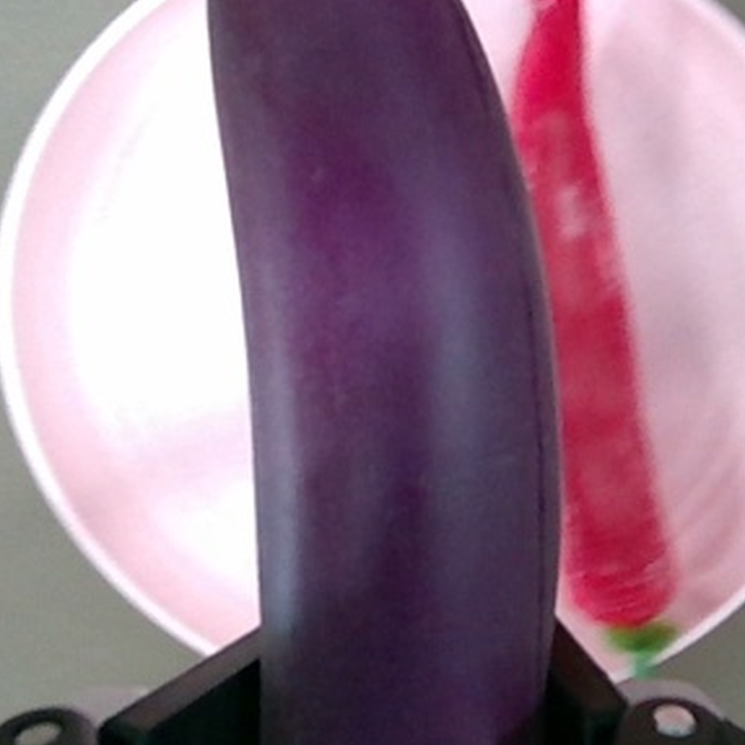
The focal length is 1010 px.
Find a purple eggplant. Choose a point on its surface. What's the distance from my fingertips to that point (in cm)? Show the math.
Where the fingertips would meet: pixel (414, 630), depth ≈ 16.4 cm
Purple eggplant: pixel (393, 284), depth ≈ 10.4 cm
Forward = object depth - fingertip depth = 10.4 - 16.4 = -6.0 cm
Right of the fingertips ≈ 0.2 cm
Down from the fingertips ≈ -5.9 cm
Straight-line distance = √(forward² + right² + down²) = √((-6.0)² + 0.2² + (-5.9)²) = 8.4 cm
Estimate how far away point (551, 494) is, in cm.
11.5
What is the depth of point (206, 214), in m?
0.242
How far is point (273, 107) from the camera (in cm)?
10.7
